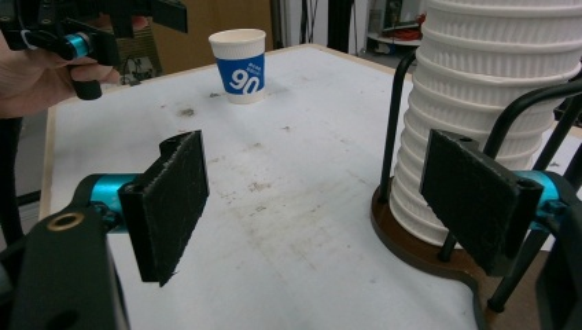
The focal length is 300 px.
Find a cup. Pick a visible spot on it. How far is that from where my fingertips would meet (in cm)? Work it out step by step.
Where the fingertips would meet: at (314, 182), depth ≈ 11.2 cm
Cup: at (236, 44), depth ≈ 39.0 cm
Forward = object depth - fingertip depth = 39.0 - 11.2 = 27.8 cm
Right of the fingertips ≈ -7.9 cm
Down from the fingertips ≈ -16.3 cm
Straight-line distance = √(forward² + right² + down²) = √(27.8² + (-7.9)² + (-16.3)²) = 33.2 cm
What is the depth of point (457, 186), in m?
0.089
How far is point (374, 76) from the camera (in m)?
0.518
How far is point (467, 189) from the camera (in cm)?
8.5
